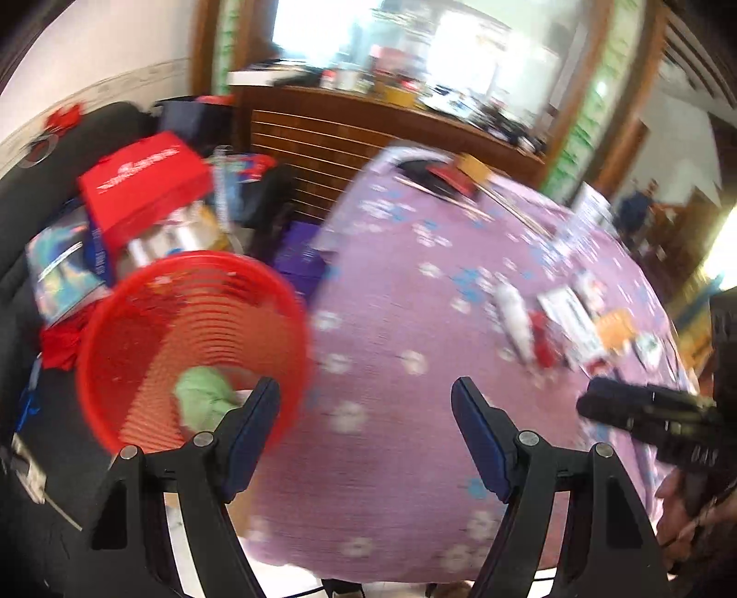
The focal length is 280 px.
**Pick the farther one: pixel [373, 327] or pixel [160, 209].
[A] pixel [160, 209]
[B] pixel [373, 327]**
[A] pixel [160, 209]

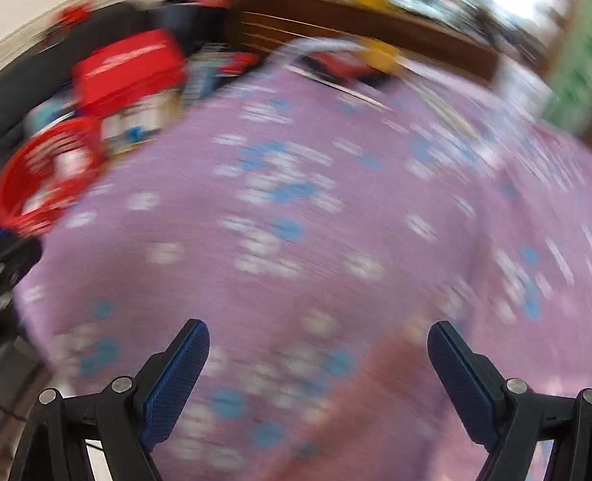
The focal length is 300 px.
**Pick the farther one: pixel [447, 172] or pixel [322, 114].
[A] pixel [322, 114]
[B] pixel [447, 172]**
[A] pixel [322, 114]

